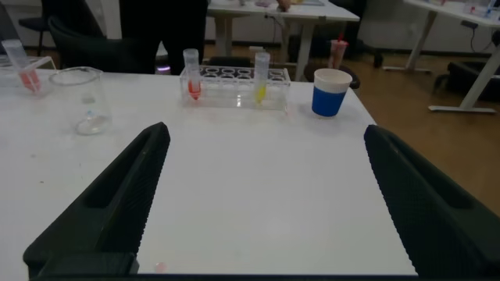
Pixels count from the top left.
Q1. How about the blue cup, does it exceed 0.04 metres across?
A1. Yes

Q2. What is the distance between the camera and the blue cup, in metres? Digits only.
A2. 0.560

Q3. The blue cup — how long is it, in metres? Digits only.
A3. 0.106

